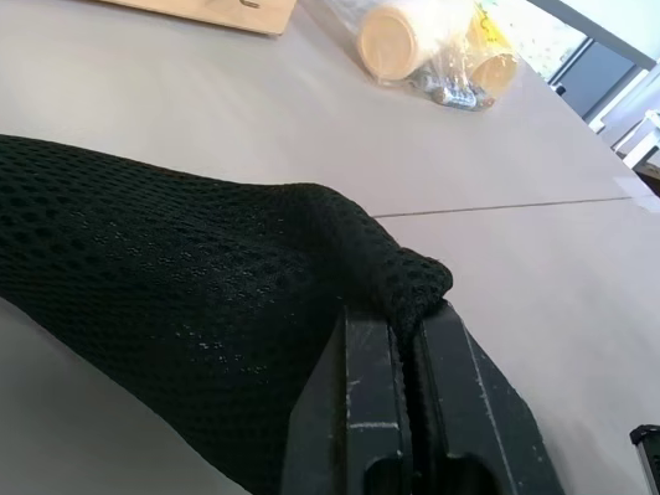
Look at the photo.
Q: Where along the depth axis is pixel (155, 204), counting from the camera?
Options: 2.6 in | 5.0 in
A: 5.0 in
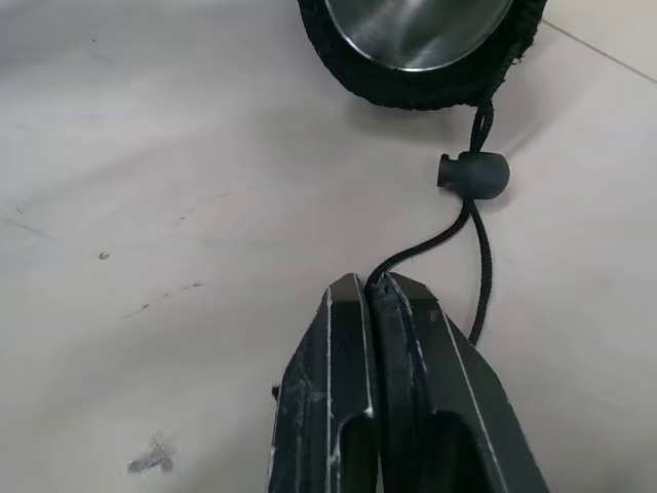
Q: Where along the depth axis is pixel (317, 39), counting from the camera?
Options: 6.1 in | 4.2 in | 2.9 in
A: 4.2 in
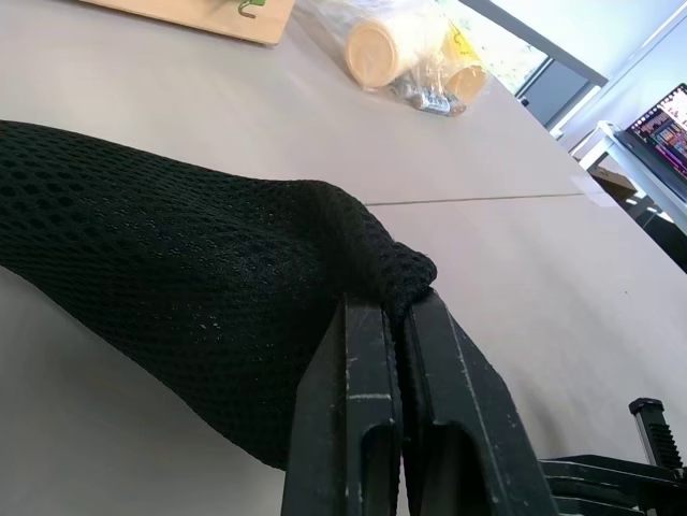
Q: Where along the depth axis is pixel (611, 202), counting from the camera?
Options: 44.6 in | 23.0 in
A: 23.0 in
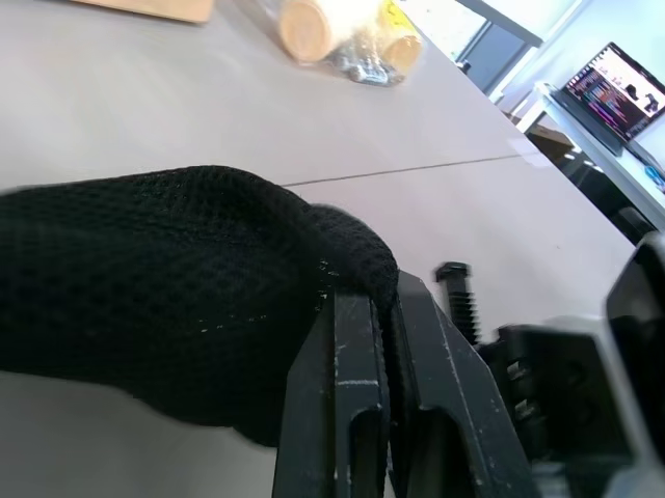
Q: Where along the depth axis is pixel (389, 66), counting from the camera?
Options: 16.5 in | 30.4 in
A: 16.5 in
